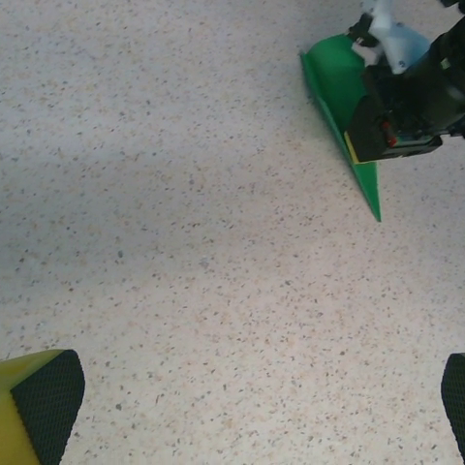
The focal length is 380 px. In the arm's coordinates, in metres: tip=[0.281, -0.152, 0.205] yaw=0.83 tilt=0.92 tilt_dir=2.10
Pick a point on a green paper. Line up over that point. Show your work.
Green paper: at (332, 67)
Going straight down, the gripper lands at: (160, 380)
Gap right in the image: about 0.136 m
Gap up in the image: about 0.298 m
Image right, in the arm's axes = (cos(yaw), sin(yaw)) = (cos(0.83), sin(0.83)) = (0.675, 0.738)
Image up, in the arm's axes = (-sin(yaw), cos(yaw)) = (-0.738, 0.675)
Move = gap right * image right + gap up * image up = 0.136 * (0.675, 0.738) + 0.298 * (-0.738, 0.675) = (-0.128, 0.302) m
New position = tip + move = (0.281, -0.152) + (-0.128, 0.302) = (0.153, 0.150) m
Distance to move = sqrt((-0.128)^2 + 0.302^2) = 0.328 m
Lined up before the move (within 0.02 m)? 0.328 >= 0.02, so no
